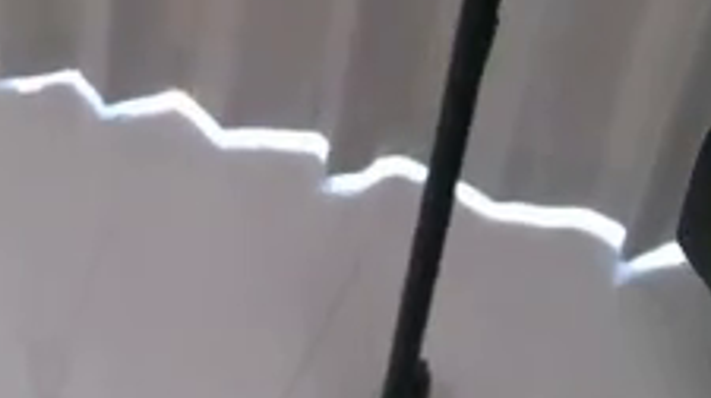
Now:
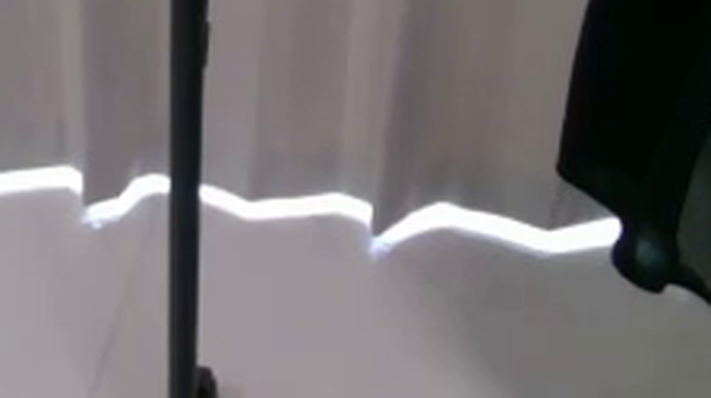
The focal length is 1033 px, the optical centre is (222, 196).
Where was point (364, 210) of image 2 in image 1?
[616, 231]
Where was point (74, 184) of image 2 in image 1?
[320, 152]
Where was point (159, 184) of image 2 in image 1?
[406, 167]
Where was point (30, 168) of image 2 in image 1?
[281, 129]
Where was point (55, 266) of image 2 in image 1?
[291, 229]
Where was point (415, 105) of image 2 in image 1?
[698, 131]
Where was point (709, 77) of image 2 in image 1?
out of view
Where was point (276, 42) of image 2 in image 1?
[557, 42]
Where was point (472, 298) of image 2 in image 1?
out of view
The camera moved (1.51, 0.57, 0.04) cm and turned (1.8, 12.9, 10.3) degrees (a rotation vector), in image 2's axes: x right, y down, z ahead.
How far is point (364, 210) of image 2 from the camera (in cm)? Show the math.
Same point in image 1: (616, 231)
Lens distortion: small
With the camera's turn undone = (616, 231) rotated by (-1.8, -12.9, -10.3) degrees = (371, 214)
Disparity in x = 371 − 364 = 7 px, too small to triangulate
Depth by eye ≈ 148.9 cm
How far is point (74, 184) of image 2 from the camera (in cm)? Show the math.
Same point in image 1: (320, 152)
Lens distortion: small
With the camera's turn undone = (320, 152) rotated by (-1.8, -12.9, -10.3) degrees = (81, 188)
Disparity in x = 81 − 74 = 7 px, too small to triangulate
Depth by eye ≈ 149.1 cm
